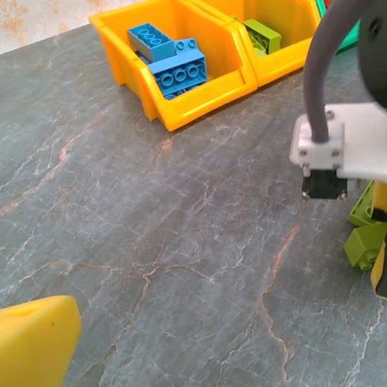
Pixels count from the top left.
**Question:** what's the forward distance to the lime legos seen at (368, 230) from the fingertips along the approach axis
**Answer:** 5.5 in

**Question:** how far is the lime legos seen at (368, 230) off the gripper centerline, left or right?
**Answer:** Right 4.1 in

